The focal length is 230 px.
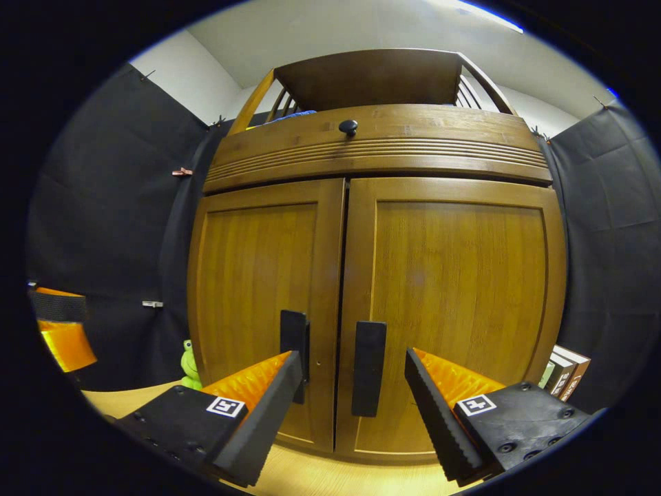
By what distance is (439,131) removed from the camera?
236 mm

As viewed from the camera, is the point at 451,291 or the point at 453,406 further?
the point at 451,291

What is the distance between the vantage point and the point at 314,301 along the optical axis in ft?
0.843

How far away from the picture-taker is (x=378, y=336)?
19.8 cm

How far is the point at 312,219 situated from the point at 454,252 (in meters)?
0.173

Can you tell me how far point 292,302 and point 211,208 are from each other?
0.222 meters

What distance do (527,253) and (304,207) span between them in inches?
11.11

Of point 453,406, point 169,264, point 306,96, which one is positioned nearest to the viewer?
point 453,406

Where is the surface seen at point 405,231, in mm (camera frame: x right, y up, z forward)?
(82, 20, 230)

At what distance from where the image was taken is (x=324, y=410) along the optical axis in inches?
9.08

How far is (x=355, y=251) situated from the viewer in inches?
9.66

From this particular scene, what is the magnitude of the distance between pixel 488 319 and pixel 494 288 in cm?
4.0

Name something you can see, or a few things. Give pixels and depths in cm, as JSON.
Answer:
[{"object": "wooden shoe cabinet", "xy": [432, 269], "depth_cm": 21.5}, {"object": "round black knob", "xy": [348, 127], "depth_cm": 25.8}]

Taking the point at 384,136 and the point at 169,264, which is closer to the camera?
the point at 384,136

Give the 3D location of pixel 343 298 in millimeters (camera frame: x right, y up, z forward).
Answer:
(15, -65, 241)

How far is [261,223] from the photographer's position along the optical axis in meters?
0.295

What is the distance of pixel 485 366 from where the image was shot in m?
0.172

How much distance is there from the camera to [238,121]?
401 millimetres
